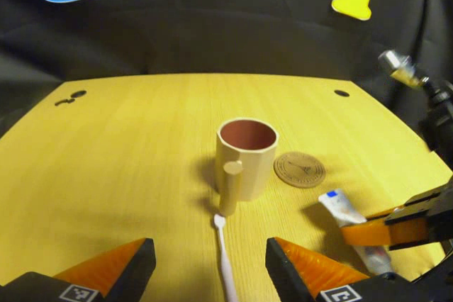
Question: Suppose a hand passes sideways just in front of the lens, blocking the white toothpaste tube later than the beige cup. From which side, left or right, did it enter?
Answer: left

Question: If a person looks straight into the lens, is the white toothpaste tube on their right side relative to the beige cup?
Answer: no

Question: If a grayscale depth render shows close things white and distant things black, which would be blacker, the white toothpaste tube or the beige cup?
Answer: the beige cup

